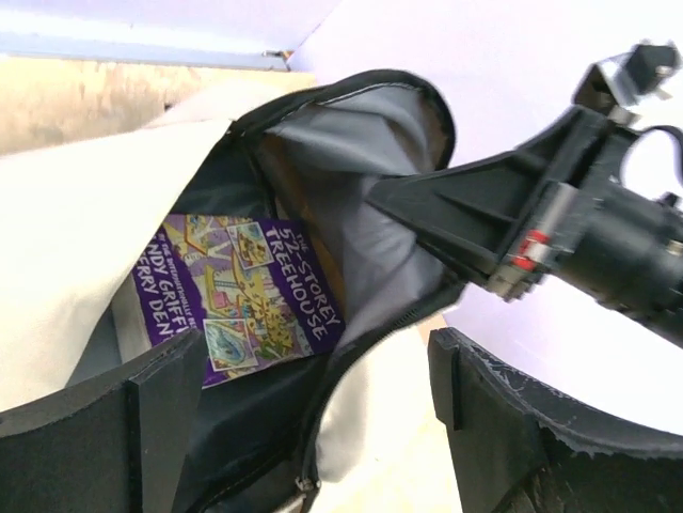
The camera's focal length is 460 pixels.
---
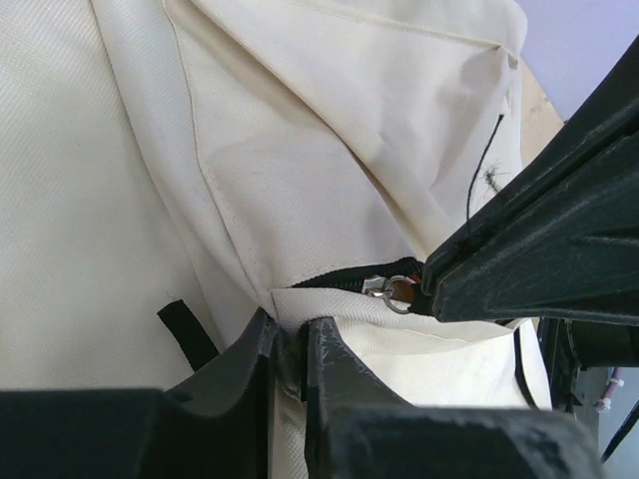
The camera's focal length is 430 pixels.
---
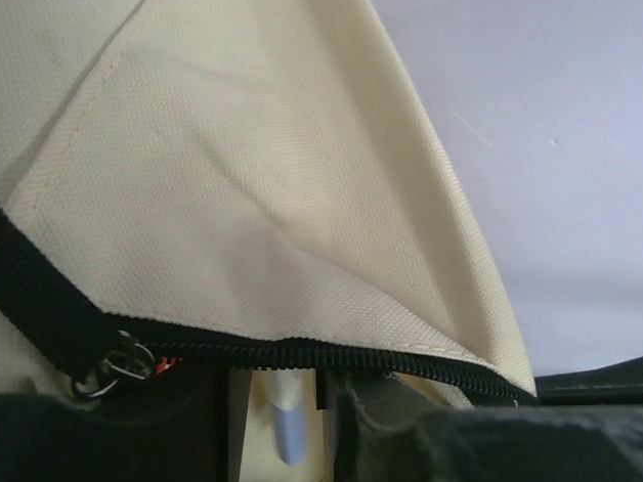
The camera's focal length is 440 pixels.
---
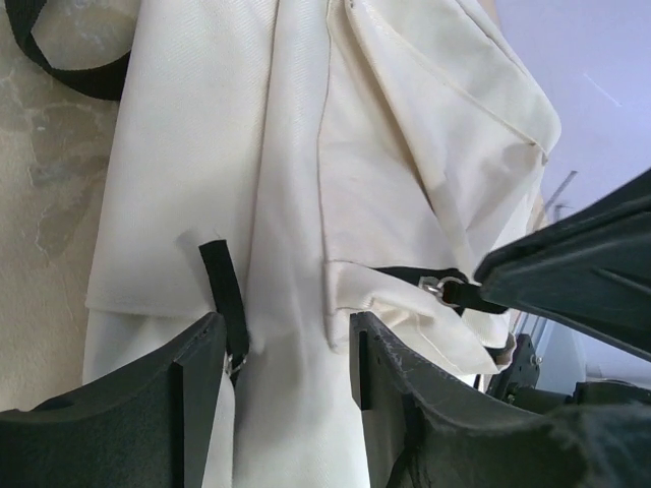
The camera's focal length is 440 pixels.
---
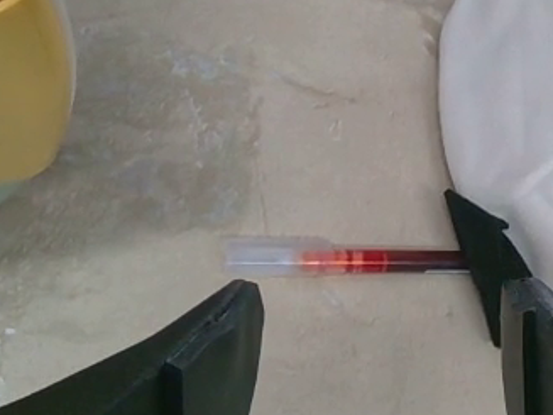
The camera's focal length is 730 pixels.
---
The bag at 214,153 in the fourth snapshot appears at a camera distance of 17.5cm.
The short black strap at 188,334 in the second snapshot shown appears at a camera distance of 15.0cm.
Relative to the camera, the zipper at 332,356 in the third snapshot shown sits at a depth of 9.9cm.
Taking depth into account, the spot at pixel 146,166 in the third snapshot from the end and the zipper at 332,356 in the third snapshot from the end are 6.9cm apart.
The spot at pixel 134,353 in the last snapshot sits 10.9cm from the camera.
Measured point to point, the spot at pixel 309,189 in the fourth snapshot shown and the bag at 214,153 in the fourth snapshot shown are 4.2cm apart.
